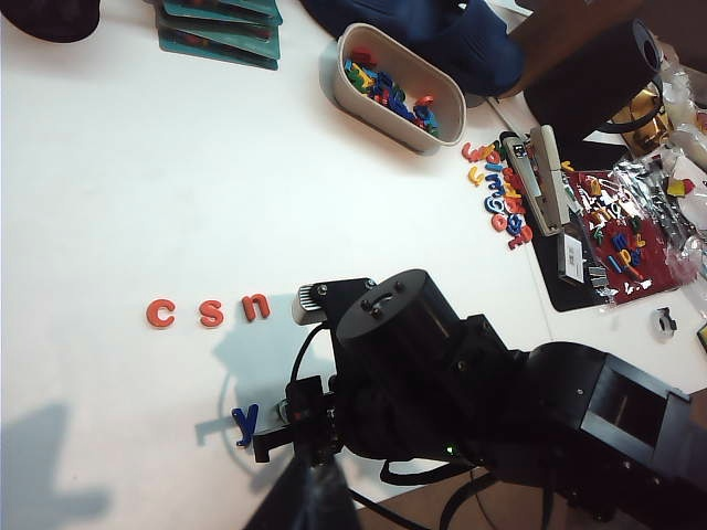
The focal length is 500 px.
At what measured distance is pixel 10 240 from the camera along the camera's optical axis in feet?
1.29

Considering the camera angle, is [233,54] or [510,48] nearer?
[233,54]

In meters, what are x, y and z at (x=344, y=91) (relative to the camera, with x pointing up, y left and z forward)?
(0.206, 0.022, 0.589)

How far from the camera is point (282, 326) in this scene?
489mm

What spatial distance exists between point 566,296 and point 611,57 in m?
0.37

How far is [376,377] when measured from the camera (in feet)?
0.86

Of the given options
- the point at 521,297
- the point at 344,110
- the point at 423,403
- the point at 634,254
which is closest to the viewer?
the point at 423,403

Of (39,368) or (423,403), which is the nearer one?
(423,403)

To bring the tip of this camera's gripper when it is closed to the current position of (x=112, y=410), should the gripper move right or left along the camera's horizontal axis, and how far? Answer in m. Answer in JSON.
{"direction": "left", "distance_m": 0.187}

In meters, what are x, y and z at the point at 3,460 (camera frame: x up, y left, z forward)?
(-0.136, 0.251, 0.349)

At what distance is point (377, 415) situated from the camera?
316 mm

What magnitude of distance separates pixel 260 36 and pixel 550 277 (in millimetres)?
500

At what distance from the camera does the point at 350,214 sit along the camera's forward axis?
0.57 m

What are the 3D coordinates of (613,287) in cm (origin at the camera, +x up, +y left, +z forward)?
(-3.3, -38.9, 78.3)

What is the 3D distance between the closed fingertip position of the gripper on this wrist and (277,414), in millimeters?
384

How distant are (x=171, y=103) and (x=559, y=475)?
47.1cm

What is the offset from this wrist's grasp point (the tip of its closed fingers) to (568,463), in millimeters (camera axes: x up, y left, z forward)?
(-45, -96, 118)

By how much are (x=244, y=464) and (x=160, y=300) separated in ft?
0.52

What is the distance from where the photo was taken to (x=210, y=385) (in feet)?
1.43

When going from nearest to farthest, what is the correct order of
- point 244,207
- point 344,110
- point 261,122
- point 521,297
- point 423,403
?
1. point 423,403
2. point 244,207
3. point 261,122
4. point 344,110
5. point 521,297

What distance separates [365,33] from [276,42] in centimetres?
11.2

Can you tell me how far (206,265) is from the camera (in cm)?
46.8

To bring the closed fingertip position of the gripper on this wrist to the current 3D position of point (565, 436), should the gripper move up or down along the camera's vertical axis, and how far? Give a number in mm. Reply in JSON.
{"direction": "down", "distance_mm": 34}

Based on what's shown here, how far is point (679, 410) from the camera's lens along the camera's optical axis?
8.79 inches

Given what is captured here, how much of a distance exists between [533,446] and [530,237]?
549mm

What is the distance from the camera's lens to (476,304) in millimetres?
635

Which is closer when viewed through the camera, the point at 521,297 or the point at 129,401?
the point at 129,401
